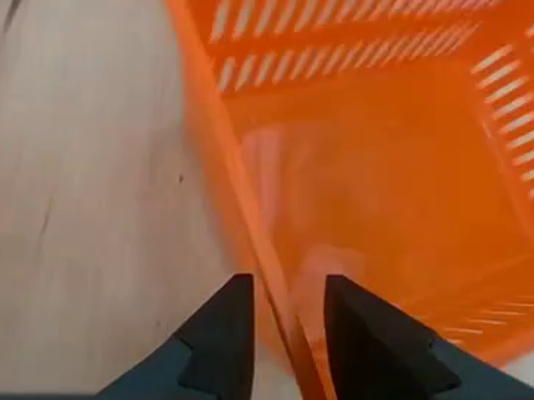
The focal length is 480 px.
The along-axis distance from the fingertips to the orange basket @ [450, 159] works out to 9.9 centimetres.
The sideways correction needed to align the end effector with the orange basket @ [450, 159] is 7.5 centimetres right.
